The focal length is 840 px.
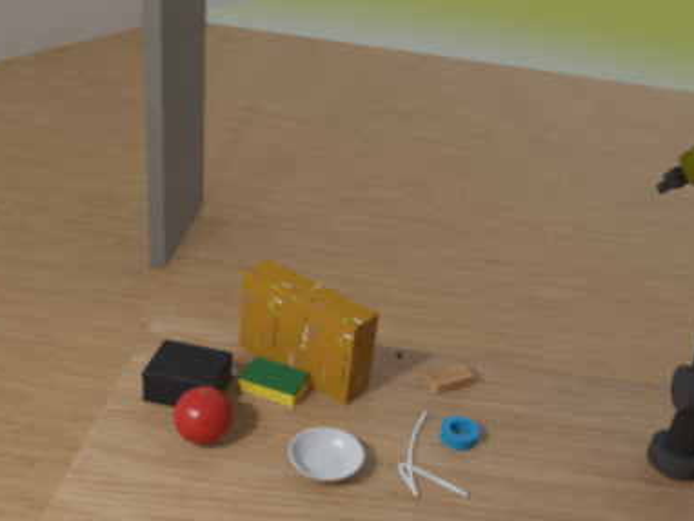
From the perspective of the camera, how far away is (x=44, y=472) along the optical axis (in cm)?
202.5

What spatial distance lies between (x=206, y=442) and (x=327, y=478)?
0.181 metres

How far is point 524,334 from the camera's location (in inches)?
108.29

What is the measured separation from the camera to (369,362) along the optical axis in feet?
4.314

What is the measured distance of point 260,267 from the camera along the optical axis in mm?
1357

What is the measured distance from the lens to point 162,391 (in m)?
1.253

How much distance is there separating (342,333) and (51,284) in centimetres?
176.0

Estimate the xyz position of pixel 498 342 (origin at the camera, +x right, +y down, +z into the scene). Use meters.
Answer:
(0.493, 0.267, 2.699)

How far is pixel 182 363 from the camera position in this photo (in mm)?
1267

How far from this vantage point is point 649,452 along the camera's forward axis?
1.252 meters

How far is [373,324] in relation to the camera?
127.4 cm

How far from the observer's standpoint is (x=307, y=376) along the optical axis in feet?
4.329

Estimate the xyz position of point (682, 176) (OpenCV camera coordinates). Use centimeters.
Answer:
(53.6, -13.3, 132.5)

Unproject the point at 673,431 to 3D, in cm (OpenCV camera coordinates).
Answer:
(48.5, 25.4, 122.0)

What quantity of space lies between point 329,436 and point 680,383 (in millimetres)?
513
